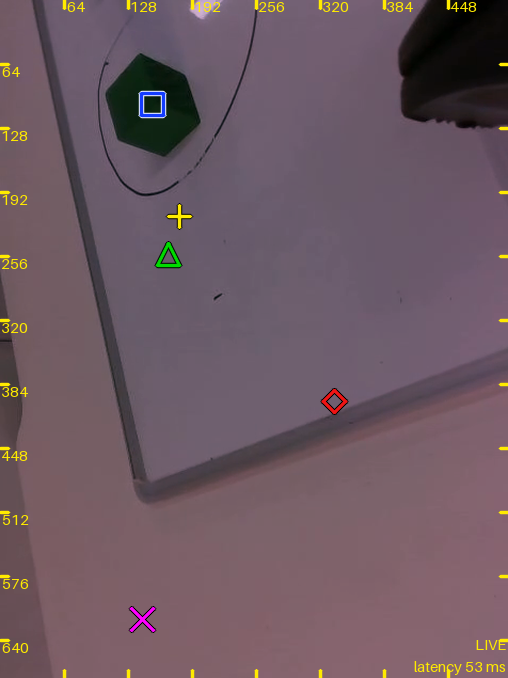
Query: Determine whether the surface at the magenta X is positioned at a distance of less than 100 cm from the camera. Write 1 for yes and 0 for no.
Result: 1
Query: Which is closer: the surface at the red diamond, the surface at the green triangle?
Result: The surface at the red diamond
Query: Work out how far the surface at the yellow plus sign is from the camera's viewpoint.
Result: About 55.8 cm
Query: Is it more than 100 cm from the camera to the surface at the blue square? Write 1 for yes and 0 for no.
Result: 0
